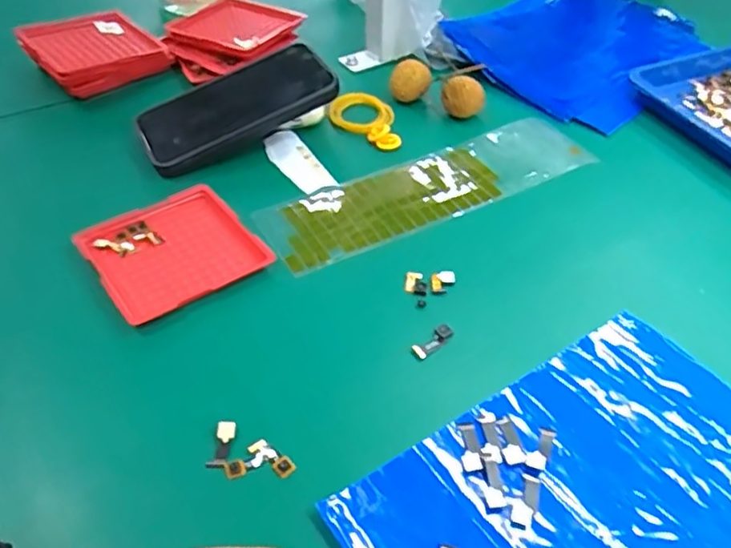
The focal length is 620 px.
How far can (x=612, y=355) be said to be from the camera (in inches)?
14.66

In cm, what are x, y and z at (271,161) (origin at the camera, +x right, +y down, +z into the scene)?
(-7.5, -9.0, 49.7)

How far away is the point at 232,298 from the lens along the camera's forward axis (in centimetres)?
39.9

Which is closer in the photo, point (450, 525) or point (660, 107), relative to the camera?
point (450, 525)

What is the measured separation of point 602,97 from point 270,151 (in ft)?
1.017

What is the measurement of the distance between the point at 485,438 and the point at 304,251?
0.569 ft

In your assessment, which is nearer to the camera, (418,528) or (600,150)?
(418,528)

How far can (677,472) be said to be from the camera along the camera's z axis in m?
0.319

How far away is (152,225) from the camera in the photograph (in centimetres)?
43.8

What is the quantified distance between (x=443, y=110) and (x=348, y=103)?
8.6 centimetres

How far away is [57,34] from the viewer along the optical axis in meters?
0.579

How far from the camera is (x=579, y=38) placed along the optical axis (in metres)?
0.662

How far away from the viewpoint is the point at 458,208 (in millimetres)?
468

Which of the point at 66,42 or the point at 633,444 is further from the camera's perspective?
the point at 66,42

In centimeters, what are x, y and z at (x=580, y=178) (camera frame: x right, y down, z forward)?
(17.1, -7.6, 49.6)

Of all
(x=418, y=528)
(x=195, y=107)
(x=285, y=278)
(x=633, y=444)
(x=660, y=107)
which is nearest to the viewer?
(x=418, y=528)

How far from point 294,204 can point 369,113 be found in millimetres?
144

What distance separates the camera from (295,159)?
0.494 m

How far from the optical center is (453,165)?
0.507 meters

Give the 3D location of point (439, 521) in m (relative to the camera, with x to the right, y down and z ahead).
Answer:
(0.035, 0.118, 0.298)

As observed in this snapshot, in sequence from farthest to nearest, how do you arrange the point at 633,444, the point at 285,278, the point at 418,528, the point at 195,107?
the point at 195,107
the point at 285,278
the point at 633,444
the point at 418,528

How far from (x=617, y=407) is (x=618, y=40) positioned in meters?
0.475

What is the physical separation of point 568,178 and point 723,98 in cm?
19.3
